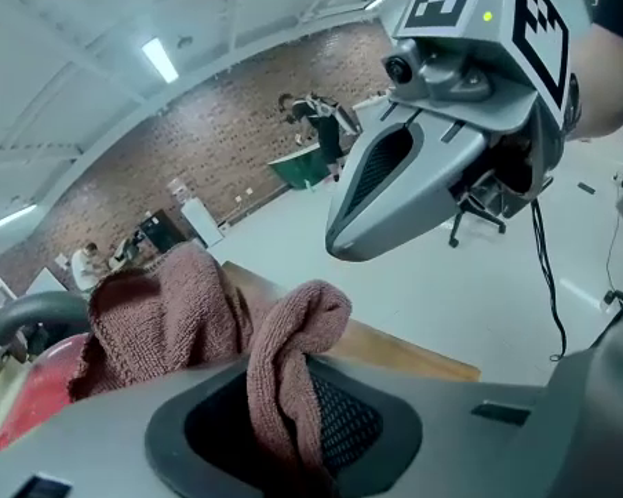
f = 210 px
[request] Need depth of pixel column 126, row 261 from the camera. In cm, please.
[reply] Around 277 cm
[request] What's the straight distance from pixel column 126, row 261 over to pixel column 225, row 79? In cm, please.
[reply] Around 360 cm
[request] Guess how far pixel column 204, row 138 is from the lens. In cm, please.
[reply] Around 290 cm
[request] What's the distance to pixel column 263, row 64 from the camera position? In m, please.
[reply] Around 2.78 m
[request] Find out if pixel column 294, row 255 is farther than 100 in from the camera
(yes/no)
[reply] No
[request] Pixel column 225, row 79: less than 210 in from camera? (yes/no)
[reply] Yes
